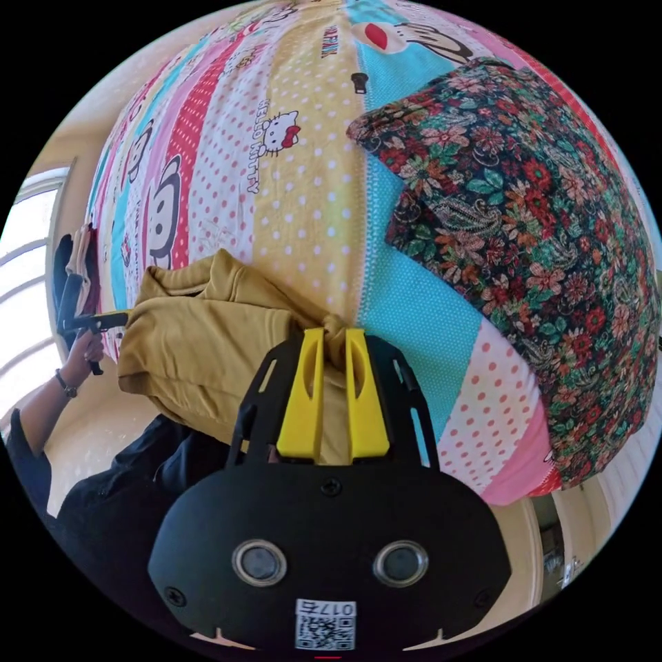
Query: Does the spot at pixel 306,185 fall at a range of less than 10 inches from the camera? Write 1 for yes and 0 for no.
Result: 1
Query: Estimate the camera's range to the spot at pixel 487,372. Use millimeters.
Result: 159 millimeters
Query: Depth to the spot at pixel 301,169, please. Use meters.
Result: 0.146 meters
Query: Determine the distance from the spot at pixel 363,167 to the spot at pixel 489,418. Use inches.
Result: 11.7 inches
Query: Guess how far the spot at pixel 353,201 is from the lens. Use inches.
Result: 5.7 inches
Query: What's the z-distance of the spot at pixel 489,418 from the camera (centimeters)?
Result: 17.1 centimeters
